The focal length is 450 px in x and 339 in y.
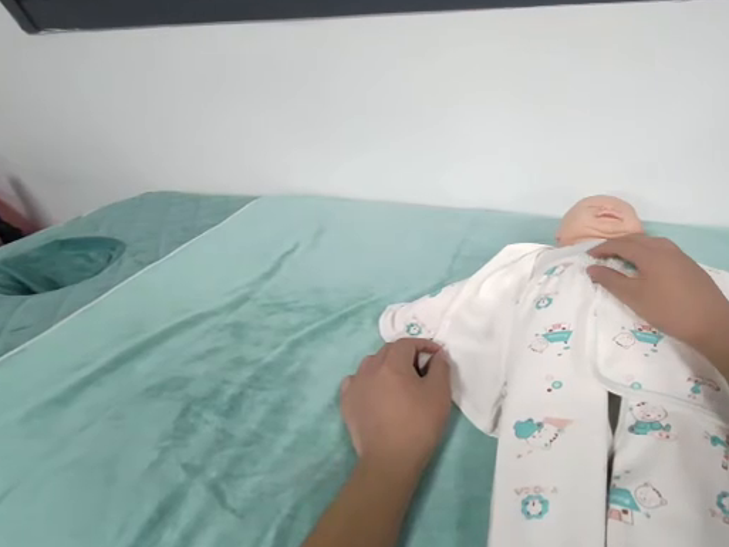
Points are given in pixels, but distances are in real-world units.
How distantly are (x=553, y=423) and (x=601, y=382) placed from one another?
4.7cm

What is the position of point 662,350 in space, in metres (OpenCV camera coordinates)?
(0.205, 0.078, 0.287)

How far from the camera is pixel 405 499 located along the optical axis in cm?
35.4

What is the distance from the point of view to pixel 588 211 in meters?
0.44

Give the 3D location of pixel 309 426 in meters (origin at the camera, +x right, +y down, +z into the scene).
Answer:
(-0.037, 0.164, 0.443)

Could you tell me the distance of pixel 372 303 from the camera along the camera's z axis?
549mm

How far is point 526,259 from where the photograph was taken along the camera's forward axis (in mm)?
446

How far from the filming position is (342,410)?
17.04 inches

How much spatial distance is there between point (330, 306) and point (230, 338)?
0.346 ft

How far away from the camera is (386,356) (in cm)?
41.5

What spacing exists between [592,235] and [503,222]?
20.3 centimetres

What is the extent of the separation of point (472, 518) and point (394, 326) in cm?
21.3

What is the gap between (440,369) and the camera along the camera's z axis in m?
0.43

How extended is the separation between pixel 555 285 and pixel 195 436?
0.34 m

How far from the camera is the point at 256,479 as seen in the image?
42.2 centimetres

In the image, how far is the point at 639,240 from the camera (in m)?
0.34

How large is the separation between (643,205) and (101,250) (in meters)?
0.87

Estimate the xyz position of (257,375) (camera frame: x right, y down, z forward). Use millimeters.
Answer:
(-90, 123, 516)
